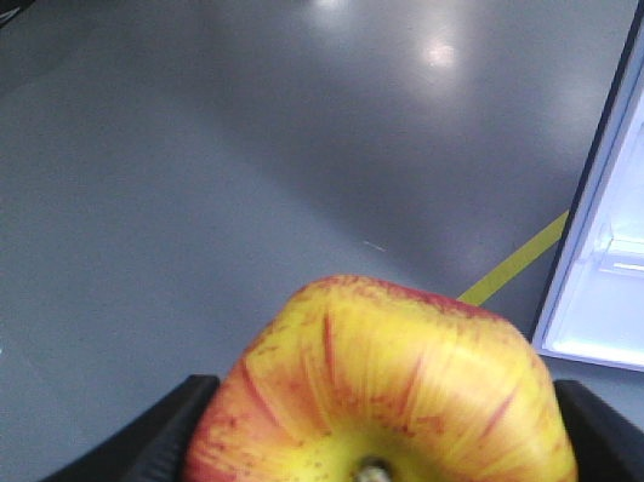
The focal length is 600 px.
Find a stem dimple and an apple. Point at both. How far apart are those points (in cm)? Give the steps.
Stem dimple: pixel (372, 478), depth: about 10.0 cm
Apple: pixel (381, 441), depth: about 9.9 cm
Gap in the image plane: about 0.7 cm
Depth gap = 10.0 - 9.9 = 0.1 cm
Total distance = sqrt(gap in the image plane^2 + depth gap^2) = sqrt(0.7^2 + 0.1^2) = 0.7 cm
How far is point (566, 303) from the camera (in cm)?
117.9
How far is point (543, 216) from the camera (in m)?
1.743
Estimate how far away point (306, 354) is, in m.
0.100
